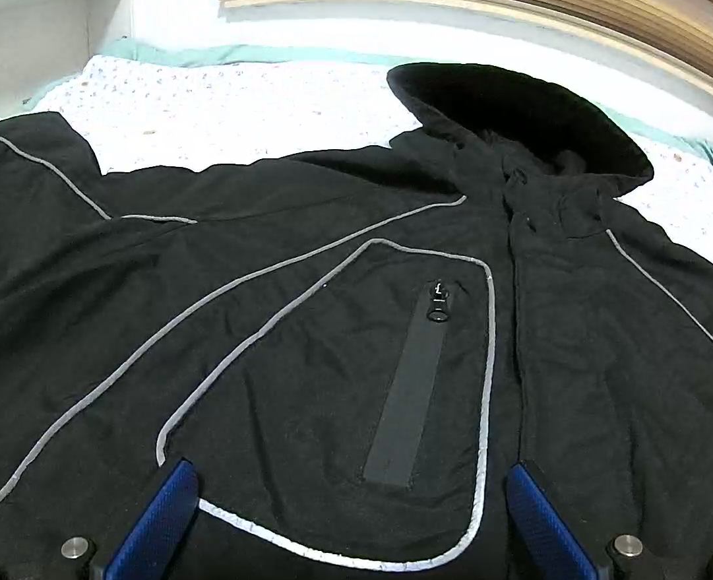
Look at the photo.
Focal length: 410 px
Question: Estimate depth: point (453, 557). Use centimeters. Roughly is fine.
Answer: About 9 centimeters from the camera.

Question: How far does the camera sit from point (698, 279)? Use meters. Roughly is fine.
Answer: Its depth is about 0.23 meters.

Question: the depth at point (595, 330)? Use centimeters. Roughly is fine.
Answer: Depth: 18 centimeters.

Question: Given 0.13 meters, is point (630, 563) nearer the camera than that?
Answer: yes

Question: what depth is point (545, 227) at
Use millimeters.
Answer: It's roughly 247 millimeters from the lens.

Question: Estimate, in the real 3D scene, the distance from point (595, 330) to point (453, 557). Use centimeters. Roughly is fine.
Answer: About 14 centimeters apart.

